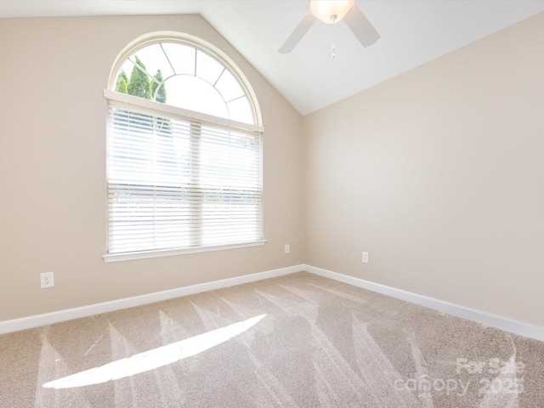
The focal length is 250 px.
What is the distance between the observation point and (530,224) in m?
1.78

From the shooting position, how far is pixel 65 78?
2059mm

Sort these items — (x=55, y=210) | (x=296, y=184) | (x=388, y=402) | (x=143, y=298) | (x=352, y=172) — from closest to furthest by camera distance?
(x=388, y=402) < (x=55, y=210) < (x=143, y=298) < (x=352, y=172) < (x=296, y=184)

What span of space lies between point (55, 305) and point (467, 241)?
341 cm

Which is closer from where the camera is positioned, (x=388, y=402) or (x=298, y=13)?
(x=388, y=402)

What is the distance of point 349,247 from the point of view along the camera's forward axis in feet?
9.89

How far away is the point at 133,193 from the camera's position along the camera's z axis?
237 cm

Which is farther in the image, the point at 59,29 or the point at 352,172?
the point at 352,172

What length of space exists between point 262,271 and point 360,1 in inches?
114

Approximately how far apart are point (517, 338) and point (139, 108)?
3583 mm

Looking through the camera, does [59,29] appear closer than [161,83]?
Yes

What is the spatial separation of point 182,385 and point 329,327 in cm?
109

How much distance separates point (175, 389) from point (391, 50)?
9.94ft

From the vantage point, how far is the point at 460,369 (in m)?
1.41

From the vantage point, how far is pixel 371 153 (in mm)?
2779

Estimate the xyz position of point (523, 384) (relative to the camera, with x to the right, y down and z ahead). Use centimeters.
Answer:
(129, 93, 129)

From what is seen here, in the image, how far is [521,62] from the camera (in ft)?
5.98

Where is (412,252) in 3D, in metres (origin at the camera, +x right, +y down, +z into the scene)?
(1.37, 0.47, 2.43)

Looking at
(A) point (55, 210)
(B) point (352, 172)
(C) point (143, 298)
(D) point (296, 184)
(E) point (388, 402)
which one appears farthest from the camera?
(D) point (296, 184)

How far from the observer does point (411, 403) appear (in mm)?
1175

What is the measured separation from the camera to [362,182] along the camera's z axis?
2.88 metres

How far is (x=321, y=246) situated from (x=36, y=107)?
10.4 feet

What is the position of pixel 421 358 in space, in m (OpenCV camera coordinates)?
(0.90, 0.93, 1.51)
